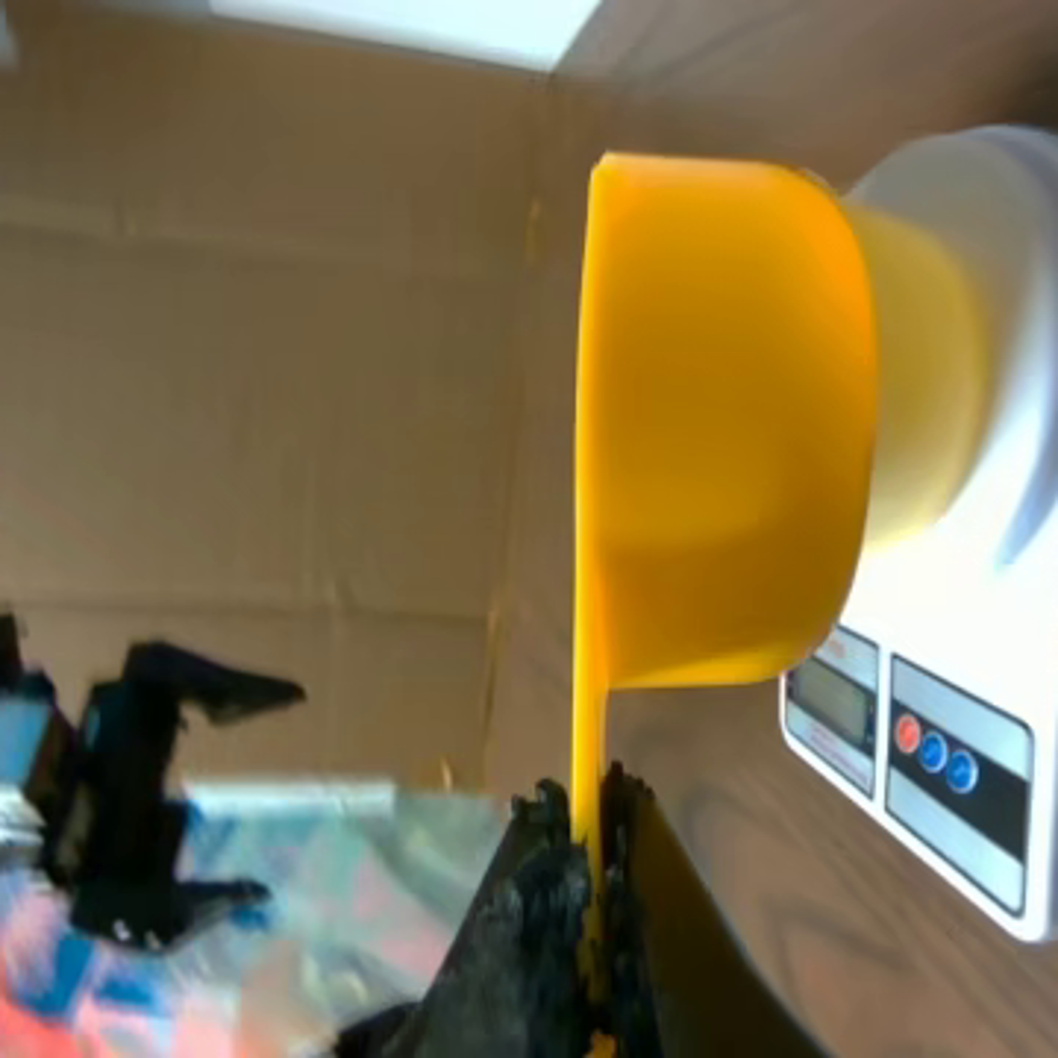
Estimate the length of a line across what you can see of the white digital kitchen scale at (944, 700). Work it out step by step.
Actual size ≈ 21.3 cm
Edges: (928, 865), (1028, 132)
Size in pixels = √((1028 − 928)² + (865 − 132)²) = 740 px
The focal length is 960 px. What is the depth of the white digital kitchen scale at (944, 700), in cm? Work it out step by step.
Distance = focal length × actual size ÷ size in pixels = 960 × 21.3 ÷ 740 = 27.6 cm
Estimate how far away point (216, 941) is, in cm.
110.5
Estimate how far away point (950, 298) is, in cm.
24.2
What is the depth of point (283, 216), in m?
0.995
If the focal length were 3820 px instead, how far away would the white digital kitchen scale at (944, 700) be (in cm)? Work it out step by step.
Distance = focal length × actual size ÷ size in pixels = 3820 × 21.3 ÷ 740 = 110.0 cm
